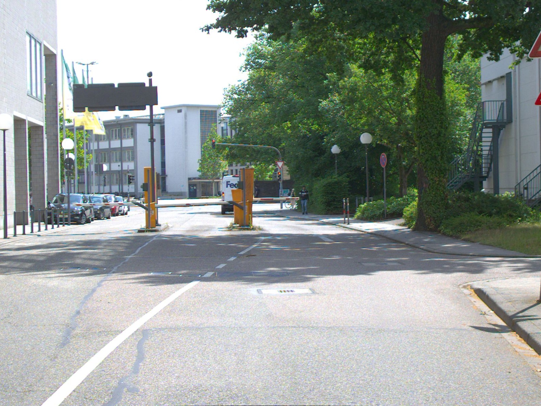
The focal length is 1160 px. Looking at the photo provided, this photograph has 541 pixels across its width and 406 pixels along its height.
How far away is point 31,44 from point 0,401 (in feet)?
148

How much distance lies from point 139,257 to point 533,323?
550 inches

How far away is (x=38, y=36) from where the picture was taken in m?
53.6

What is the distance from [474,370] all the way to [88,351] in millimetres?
3541

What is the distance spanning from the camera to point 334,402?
814cm

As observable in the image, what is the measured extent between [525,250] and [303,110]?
160ft

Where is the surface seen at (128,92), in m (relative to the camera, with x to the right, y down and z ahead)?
(-5.34, -4.12, 43.64)

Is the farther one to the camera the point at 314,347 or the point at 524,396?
the point at 314,347

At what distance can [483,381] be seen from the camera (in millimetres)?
8856

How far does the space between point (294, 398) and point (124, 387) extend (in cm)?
145

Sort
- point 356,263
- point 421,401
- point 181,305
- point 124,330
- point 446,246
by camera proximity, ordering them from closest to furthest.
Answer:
point 421,401 < point 124,330 < point 181,305 < point 356,263 < point 446,246

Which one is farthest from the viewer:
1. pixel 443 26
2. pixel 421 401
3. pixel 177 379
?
pixel 443 26

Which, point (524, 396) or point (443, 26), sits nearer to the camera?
point (524, 396)

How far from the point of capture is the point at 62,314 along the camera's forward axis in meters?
13.8

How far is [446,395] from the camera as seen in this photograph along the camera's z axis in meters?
8.43

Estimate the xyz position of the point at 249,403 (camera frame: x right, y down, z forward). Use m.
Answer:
(-0.14, 1.38, 8.04)

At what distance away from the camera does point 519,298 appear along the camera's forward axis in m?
14.5

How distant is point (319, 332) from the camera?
12091mm

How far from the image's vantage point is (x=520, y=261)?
22.6 meters

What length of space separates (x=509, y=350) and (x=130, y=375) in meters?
3.59

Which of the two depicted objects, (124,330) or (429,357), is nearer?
(429,357)

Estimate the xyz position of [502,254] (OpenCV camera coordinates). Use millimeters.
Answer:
(4954, 1085, 24809)

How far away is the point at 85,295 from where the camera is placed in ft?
53.8
